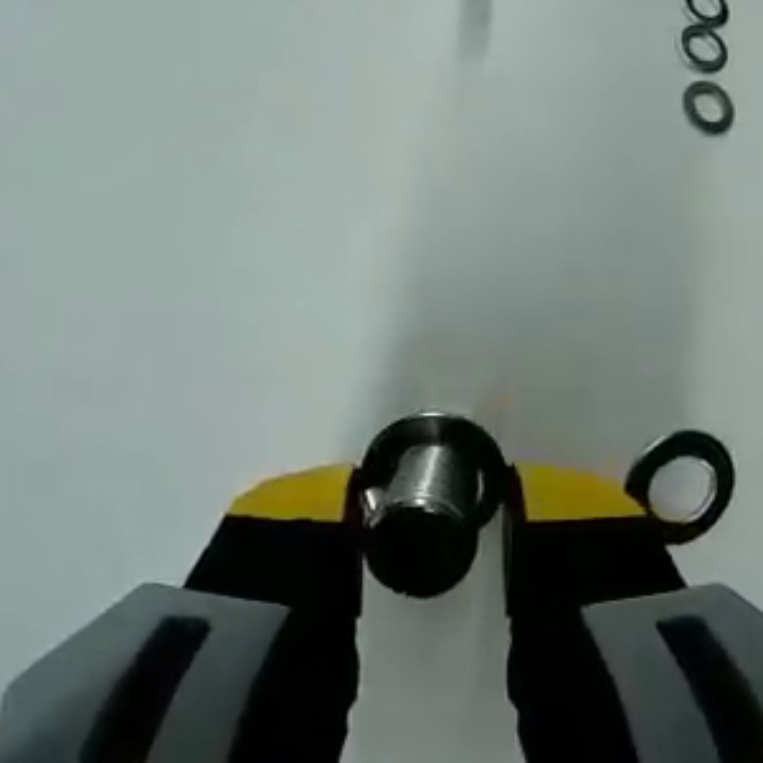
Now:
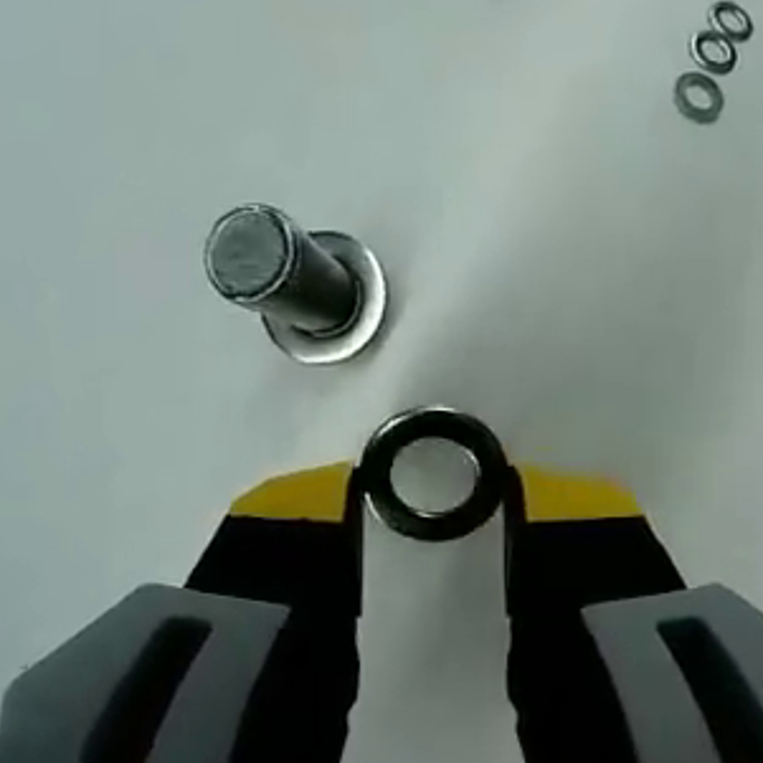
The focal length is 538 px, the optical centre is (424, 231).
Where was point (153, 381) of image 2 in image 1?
hidden
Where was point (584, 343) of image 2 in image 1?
[685, 399]
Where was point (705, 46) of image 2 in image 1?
[693, 45]
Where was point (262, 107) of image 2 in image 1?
[272, 283]
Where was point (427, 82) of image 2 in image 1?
[439, 194]
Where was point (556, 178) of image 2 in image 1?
[608, 251]
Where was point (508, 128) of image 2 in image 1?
[542, 215]
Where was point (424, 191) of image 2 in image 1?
[485, 316]
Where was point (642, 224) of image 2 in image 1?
[700, 263]
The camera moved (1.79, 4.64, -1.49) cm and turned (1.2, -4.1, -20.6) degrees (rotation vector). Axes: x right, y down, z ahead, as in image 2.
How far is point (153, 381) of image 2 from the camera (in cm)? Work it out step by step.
Match in image 1: hidden, so can't triangulate
Estimated depth ≈ 15.4 cm
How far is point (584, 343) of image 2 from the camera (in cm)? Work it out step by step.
Match in image 1: (685, 399)
Lens distortion: too large to triangulate
Estimated depth ≈ 15.1 cm
